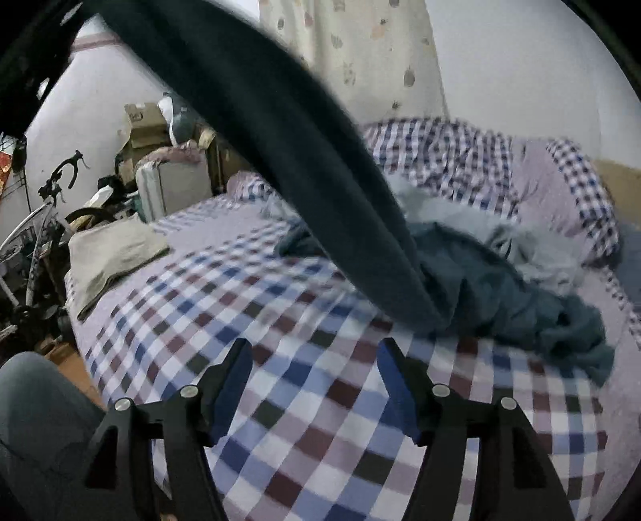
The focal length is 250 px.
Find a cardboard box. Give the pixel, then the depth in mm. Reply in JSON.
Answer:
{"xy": [140, 120], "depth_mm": 1114}

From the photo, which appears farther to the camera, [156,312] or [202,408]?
[156,312]

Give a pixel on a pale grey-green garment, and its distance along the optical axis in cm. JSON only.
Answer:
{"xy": [521, 249], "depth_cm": 36.2}

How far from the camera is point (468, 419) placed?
0.199ft

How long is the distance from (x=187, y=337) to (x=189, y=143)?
141.5cm

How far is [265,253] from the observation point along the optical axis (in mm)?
473

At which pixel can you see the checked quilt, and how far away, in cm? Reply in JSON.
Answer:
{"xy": [460, 160], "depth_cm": 70.1}

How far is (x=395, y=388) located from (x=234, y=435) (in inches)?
5.89

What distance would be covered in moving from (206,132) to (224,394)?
171.1 centimetres

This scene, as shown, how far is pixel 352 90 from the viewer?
3.600ft

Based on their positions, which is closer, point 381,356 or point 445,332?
point 381,356

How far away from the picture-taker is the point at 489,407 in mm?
63

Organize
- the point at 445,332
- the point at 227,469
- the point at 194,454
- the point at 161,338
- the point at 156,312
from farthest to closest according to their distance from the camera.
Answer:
the point at 156,312
the point at 161,338
the point at 445,332
the point at 227,469
the point at 194,454

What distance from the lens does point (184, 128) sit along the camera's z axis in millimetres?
1258

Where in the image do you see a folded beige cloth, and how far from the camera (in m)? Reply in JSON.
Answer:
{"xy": [112, 252], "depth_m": 0.422}

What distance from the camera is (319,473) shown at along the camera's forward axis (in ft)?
0.439

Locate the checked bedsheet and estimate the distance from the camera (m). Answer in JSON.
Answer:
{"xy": [320, 420], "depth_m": 0.171}

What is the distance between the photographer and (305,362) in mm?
222

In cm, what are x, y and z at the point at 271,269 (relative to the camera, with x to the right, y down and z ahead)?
(-7.3, -1.5, 39.7)

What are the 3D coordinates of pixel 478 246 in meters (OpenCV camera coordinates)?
(0.205, -0.040, 0.262)

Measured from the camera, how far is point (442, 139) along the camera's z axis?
2.402 feet

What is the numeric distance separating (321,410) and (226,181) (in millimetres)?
1643
